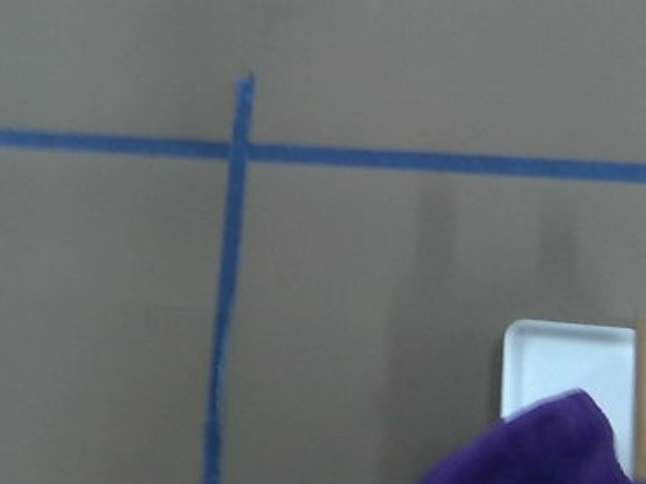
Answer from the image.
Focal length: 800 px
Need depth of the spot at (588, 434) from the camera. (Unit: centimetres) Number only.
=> 34.9
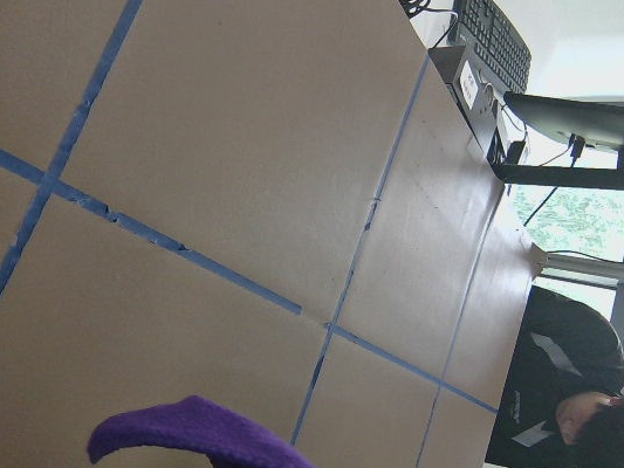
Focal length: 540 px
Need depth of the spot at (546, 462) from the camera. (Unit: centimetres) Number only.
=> 152.0
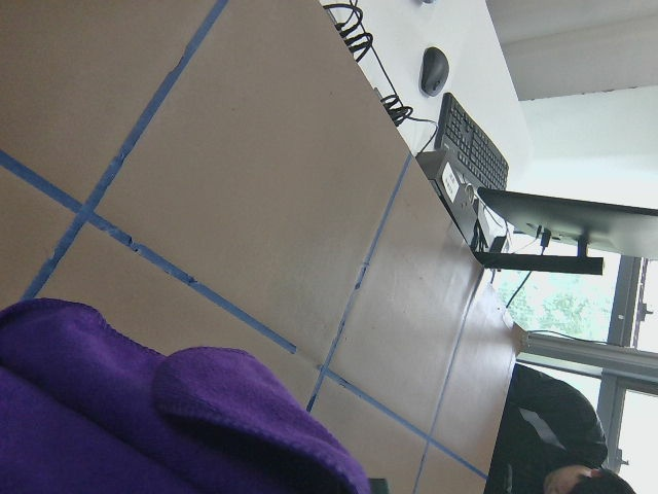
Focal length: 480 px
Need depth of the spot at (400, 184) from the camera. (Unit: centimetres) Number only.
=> 81.3
